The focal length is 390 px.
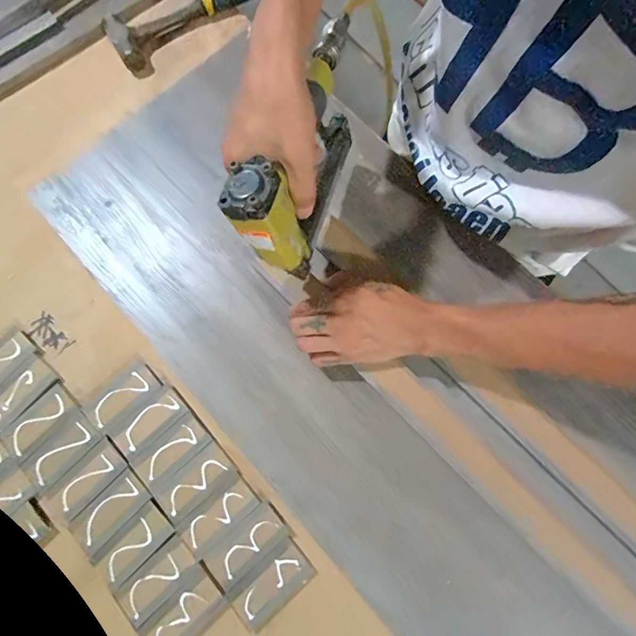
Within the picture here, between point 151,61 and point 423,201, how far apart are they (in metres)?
0.412

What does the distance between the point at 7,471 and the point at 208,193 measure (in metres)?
0.374

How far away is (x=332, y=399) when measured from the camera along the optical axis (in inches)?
16.79

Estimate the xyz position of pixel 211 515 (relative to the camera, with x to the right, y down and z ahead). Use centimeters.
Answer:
(-10.7, 19.8, 39.3)

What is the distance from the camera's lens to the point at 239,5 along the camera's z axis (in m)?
0.536

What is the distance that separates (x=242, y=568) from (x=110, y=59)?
656 millimetres

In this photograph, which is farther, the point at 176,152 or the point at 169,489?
the point at 176,152

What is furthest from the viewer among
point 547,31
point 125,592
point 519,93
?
point 125,592

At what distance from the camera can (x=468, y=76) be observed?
28.2cm

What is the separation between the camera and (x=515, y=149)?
0.307 metres

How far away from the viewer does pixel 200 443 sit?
41.0cm

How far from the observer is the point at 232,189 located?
0.286 m

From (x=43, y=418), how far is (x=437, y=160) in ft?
1.604

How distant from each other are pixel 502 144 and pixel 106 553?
52.1 cm

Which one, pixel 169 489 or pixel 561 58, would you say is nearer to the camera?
pixel 561 58

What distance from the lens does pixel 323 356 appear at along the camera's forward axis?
0.389 metres

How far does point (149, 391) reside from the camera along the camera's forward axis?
424mm

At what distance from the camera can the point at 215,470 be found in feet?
1.322

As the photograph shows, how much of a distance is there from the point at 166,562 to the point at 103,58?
0.636 meters

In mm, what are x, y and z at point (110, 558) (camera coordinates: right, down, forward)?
(-205, 238, 387)

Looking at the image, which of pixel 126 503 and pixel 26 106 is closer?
pixel 126 503

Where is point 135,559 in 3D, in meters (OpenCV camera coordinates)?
(-0.181, 0.239, 0.387)

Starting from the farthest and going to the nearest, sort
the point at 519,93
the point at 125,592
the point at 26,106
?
the point at 26,106 > the point at 125,592 > the point at 519,93
